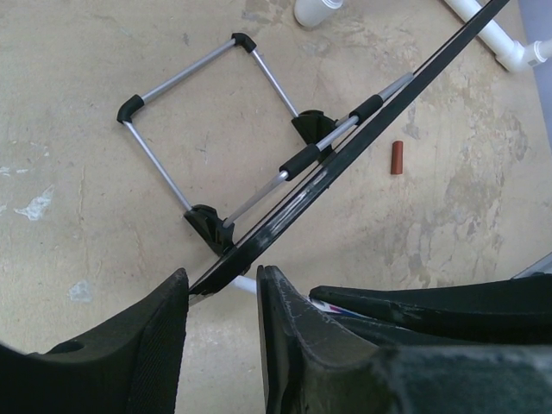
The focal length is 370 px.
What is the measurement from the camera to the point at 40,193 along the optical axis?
0.26 m

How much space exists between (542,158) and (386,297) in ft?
1.99

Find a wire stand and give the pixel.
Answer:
(184, 77)

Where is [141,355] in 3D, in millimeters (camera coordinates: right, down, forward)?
(-25, 28, 67)

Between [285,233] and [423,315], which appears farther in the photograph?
[285,233]

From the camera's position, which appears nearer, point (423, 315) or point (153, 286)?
point (423, 315)

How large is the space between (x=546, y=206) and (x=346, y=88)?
0.45m

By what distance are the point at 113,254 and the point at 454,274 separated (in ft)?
1.40

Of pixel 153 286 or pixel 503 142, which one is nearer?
pixel 153 286

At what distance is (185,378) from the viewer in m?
0.30

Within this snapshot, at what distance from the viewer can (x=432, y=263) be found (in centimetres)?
47.9

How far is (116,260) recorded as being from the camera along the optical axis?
0.917 ft

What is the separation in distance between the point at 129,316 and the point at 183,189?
23.4 cm

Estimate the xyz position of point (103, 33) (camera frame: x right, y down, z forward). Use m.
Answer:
(-0.140, -0.141, 0.290)

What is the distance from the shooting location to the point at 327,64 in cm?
41.6

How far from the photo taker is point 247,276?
339 mm

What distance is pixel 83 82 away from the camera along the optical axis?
0.28 meters

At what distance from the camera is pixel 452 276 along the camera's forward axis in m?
0.50
